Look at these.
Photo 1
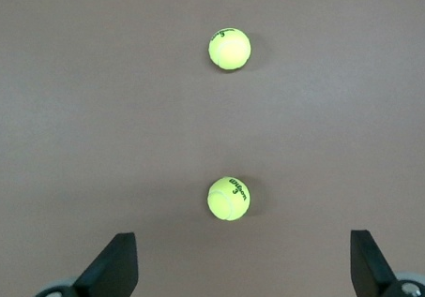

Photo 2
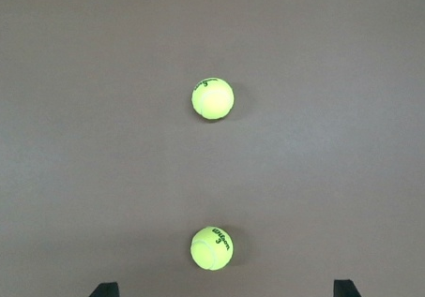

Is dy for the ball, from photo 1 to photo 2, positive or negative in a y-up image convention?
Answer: negative
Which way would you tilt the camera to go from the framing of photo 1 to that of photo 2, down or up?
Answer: up
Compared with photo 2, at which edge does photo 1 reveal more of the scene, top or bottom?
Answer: bottom
